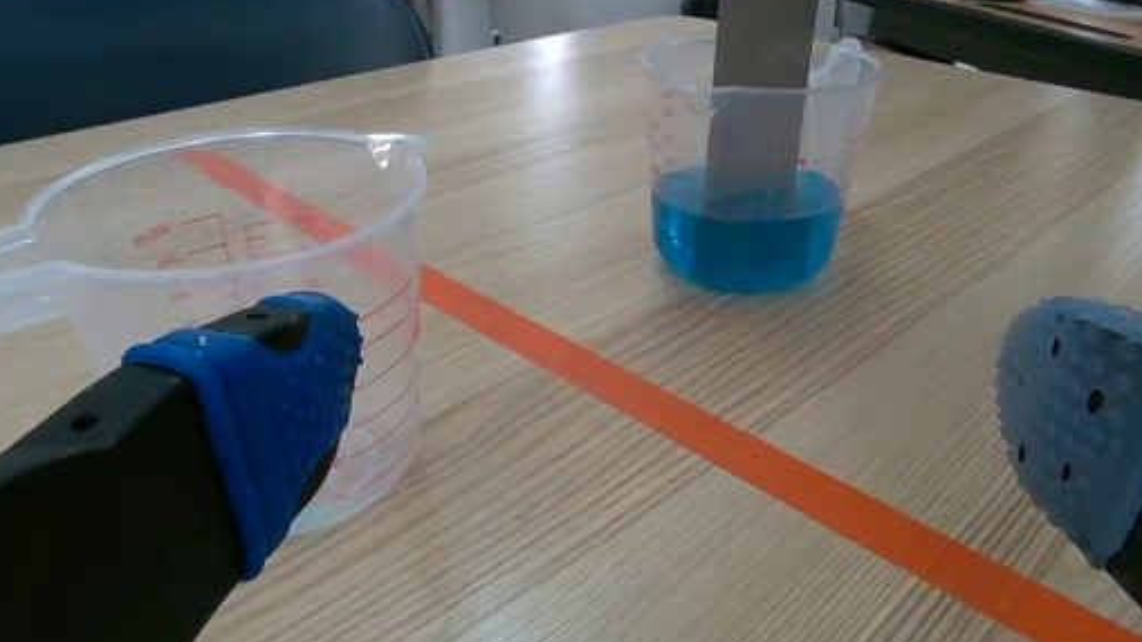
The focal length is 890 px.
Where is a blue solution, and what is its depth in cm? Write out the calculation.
Position in the image: (763, 241)
Opposite edges: (653, 229), (834, 233)
Apparent size = sqrt((834 - 653)**2 + (233 - 229)**2) = 181 px
True size ~ 7.4 cm
Depth = focal length * true size / apparent size = 890 * 7.4 / 181 = 36.4 cm
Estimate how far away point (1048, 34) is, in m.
0.816
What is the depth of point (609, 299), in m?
0.353
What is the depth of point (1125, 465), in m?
0.088
